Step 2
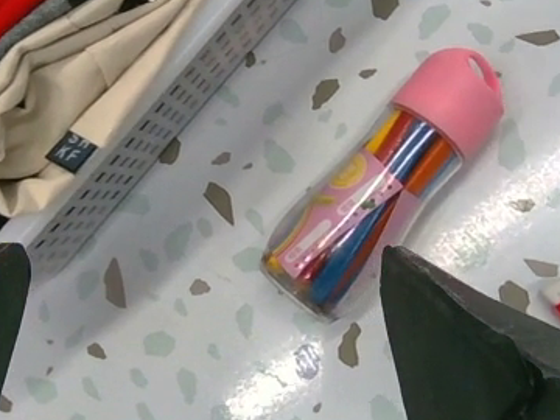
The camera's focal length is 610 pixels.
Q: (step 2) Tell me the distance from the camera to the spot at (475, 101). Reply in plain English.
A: 25.5 cm, roughly.
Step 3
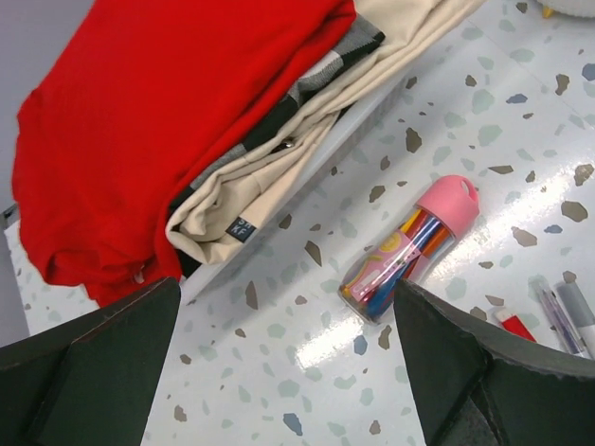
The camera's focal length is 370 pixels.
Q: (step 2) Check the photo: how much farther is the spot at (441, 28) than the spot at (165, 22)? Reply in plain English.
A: Looks like 9.4 cm.
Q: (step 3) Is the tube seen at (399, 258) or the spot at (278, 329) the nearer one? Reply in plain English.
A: Pretty sure it's the tube seen at (399, 258).
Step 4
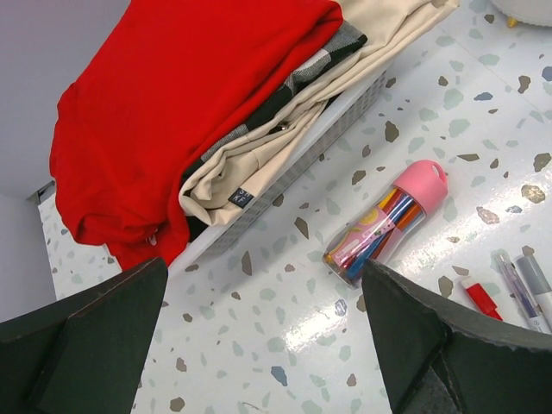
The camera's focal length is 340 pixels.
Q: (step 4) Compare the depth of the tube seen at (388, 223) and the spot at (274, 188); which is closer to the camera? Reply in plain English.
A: Looks like the tube seen at (388, 223).
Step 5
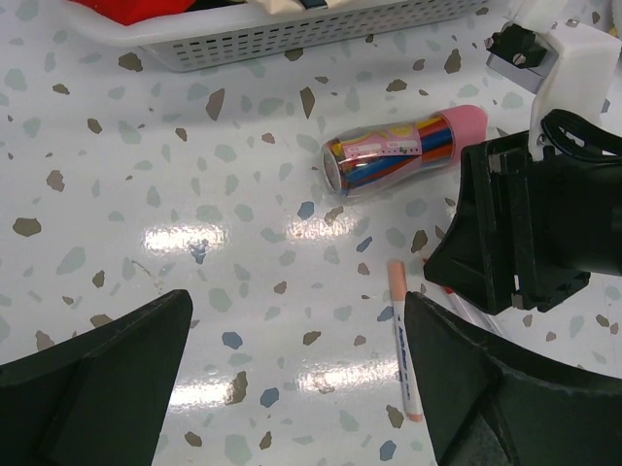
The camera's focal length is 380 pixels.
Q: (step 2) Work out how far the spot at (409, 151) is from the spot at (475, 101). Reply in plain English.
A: About 3.4 cm apart.
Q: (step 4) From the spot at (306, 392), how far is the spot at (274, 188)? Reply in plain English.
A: Estimated: 19.6 cm.
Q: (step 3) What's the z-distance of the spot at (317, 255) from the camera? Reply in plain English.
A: Approximately 34.2 cm.
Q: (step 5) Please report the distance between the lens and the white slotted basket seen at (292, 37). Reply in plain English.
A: About 27.6 cm.
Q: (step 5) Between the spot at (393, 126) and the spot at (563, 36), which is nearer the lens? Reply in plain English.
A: That's the spot at (563, 36).
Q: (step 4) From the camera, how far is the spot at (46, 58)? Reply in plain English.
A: Maybe 40.8 cm.
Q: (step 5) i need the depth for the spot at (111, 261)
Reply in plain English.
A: Its depth is about 28.0 cm.
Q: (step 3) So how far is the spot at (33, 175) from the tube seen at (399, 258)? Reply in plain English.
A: They're about 31.7 cm apart.
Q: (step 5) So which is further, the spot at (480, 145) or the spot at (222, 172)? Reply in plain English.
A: I'd go with the spot at (222, 172).
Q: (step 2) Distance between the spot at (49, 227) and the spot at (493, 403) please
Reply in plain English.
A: Roughly 21.8 cm.
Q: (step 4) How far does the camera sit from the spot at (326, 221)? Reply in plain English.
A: That's 35.2 cm.
